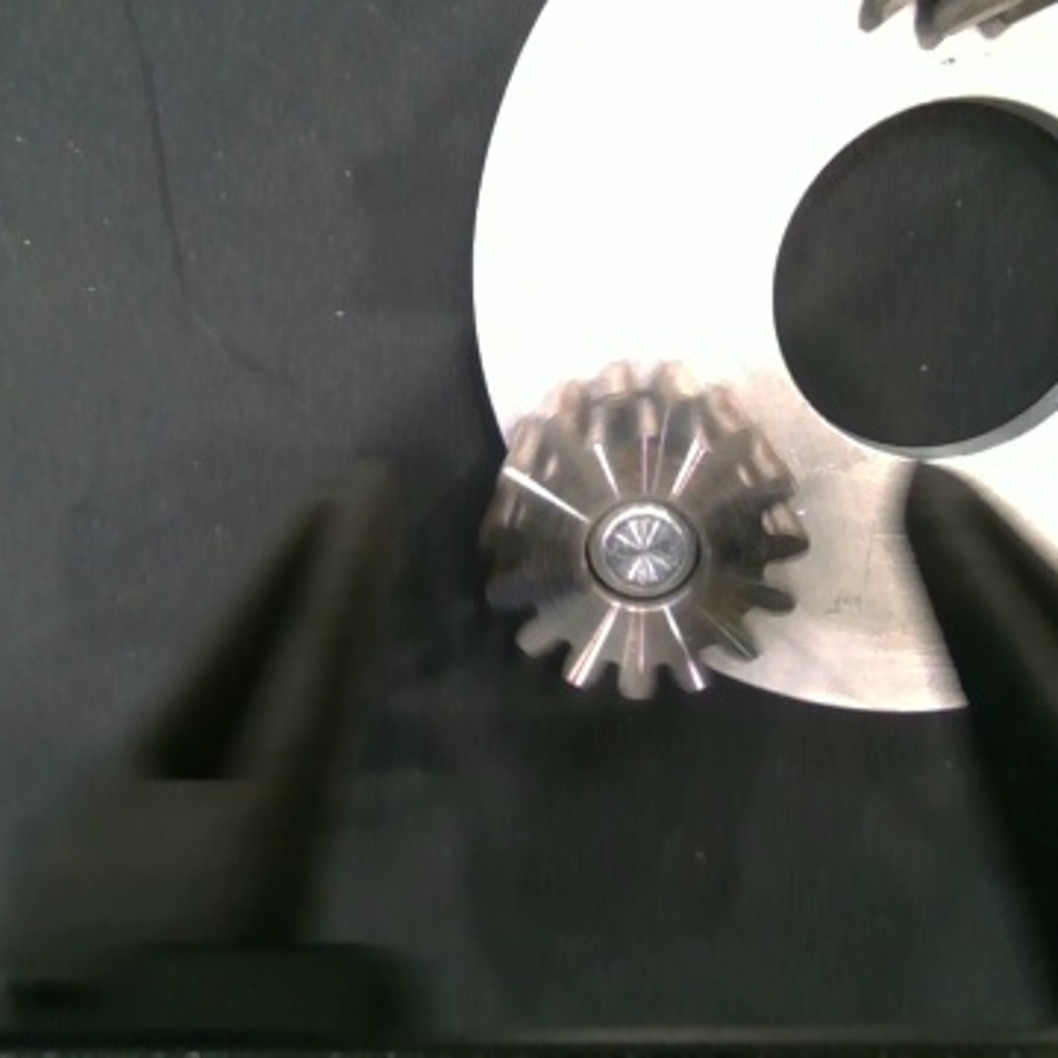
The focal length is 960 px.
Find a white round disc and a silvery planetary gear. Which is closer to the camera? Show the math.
White round disc: pixel (609, 265), depth: about 13.7 cm
Silvery planetary gear: pixel (645, 559), depth: about 11.5 cm
Compare the depths: 11.5 < 13.7
Answer: silvery planetary gear
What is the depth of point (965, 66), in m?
0.126
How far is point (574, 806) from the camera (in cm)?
17.7
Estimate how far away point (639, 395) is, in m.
0.121
